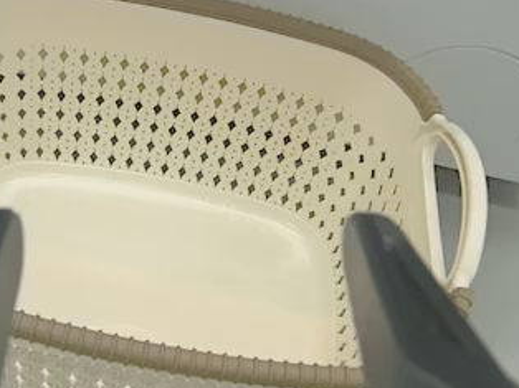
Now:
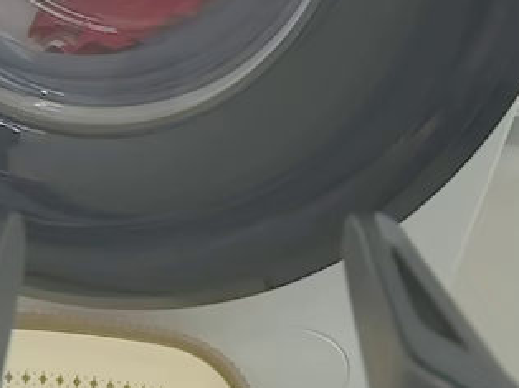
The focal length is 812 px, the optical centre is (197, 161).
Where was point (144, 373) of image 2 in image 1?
[302, 82]
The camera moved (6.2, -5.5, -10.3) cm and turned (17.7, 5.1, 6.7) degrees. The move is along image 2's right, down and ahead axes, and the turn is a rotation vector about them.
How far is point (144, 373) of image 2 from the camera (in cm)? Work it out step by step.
Match in image 1: (302, 82)
Lens distortion: small
With the camera's turn undone = (302, 82) rotated by (-17.7, -5.1, -6.7) degrees = (235, 327)
Shift in x = 235 - 144 = 91 px
Pixels from centre = 235 - 197 = 38 px
Depth = (focal length * move right - pixels from centre * move ahead) / shift = (812 * 6.2 - 38 * (-10.3)) / 91 = (5034.4 - (-391.4)) / 91 = 5425.8 / 91 = 59.6 cm
